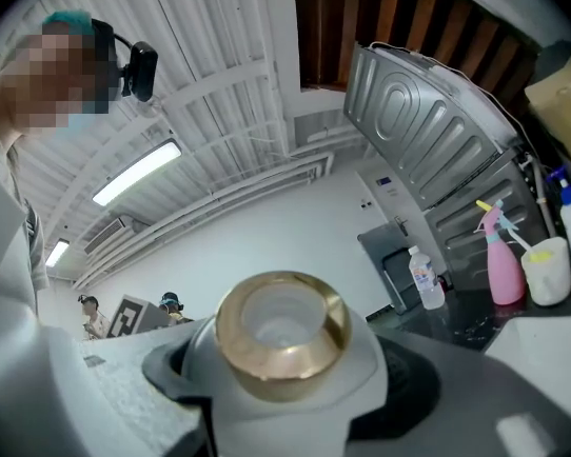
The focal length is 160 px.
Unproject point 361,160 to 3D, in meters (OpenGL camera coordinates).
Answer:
(1.397, 1.272, -2.684)

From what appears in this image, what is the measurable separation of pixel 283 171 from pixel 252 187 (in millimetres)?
505

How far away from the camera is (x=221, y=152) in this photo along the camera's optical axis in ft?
6.284

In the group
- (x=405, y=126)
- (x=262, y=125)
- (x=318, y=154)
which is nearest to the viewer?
(x=405, y=126)

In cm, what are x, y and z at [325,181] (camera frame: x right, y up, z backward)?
(65.2, 78.4, -257.0)

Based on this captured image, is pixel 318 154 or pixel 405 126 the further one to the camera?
pixel 318 154

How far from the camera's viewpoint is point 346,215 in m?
2.304

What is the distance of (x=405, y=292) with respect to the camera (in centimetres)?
158.2

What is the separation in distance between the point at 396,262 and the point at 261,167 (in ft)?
7.674

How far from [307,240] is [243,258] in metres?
0.938

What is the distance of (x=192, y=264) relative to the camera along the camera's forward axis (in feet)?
7.416

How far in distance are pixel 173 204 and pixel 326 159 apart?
2503 mm

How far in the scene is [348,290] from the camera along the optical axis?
1.906m

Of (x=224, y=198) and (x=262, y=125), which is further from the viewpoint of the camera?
(x=224, y=198)

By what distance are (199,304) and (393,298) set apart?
261.0cm

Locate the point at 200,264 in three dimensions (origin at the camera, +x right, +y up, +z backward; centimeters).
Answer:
(-131.0, -54.5, -224.4)

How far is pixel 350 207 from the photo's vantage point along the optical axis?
2.345 meters

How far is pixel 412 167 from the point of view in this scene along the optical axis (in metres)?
0.655

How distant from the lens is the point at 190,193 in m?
2.236

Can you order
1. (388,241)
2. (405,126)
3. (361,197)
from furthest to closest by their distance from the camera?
(361,197), (388,241), (405,126)

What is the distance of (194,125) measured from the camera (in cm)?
145.4

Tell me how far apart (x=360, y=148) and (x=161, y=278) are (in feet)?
13.941

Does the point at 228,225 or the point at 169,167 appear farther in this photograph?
the point at 228,225
